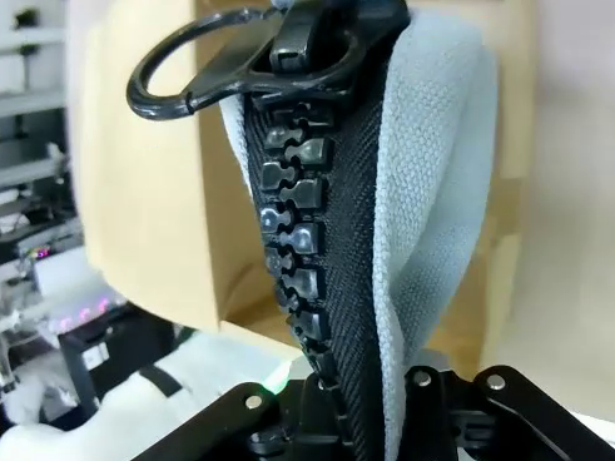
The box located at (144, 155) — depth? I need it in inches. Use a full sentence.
The estimated depth of the box located at (144, 155) from the camera is 12.2 inches.
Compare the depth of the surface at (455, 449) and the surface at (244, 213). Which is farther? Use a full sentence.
Comparing the surface at (244, 213) and the surface at (455, 449), the more distant object is the surface at (244, 213).
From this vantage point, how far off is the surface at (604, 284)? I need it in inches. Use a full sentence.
From where the picture was taken, the surface at (604, 284) is about 9.5 inches away.
